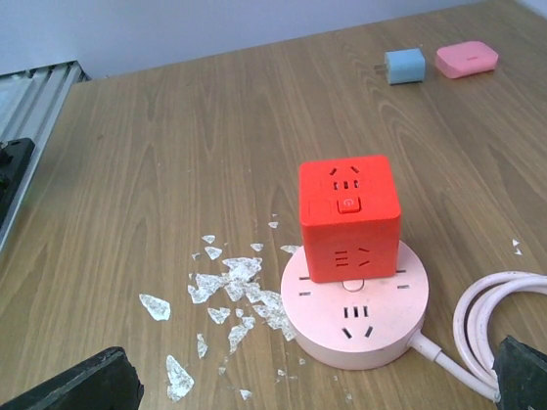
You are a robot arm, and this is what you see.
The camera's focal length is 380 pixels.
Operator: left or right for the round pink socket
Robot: right
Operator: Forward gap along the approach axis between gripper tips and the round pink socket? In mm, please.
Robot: 120
